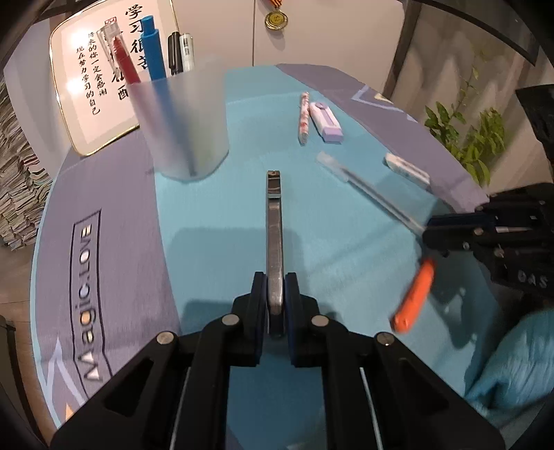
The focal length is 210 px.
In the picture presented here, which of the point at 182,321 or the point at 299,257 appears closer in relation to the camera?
the point at 182,321

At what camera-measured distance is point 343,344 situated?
0.064 m

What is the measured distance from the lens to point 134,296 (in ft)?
0.369

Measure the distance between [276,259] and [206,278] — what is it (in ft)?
0.153

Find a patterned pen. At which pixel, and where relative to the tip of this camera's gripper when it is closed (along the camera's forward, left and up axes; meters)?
(303,118), offset (0.089, -0.030, 0.158)

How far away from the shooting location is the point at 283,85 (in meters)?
0.294

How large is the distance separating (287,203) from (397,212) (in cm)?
9.8

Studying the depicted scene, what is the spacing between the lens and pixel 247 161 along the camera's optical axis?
18.7cm

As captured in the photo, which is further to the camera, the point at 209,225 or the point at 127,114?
the point at 127,114

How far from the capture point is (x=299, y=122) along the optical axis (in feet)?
0.736

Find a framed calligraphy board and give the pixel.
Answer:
(93,87)

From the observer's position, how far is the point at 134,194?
15.9 centimetres

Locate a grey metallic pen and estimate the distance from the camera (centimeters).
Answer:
(275, 238), 13.9 centimeters

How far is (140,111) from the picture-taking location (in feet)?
0.362

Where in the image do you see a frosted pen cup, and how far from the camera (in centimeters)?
(183, 120), 12.2 centimeters

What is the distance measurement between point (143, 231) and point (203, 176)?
69mm

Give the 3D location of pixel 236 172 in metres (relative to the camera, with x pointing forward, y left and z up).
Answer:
(0.178, 0.036, 0.046)

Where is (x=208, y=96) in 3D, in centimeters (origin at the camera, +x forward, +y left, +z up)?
(12.3, 4.8, 9.1)

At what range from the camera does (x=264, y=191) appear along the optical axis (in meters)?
0.168

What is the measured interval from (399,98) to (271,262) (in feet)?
3.118

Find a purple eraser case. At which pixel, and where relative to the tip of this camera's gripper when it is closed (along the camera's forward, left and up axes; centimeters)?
(325, 122), offset (7.9, -5.2, 14.9)

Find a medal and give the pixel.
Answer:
(276, 19)

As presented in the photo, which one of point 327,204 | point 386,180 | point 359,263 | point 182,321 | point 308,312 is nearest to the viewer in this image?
point 308,312
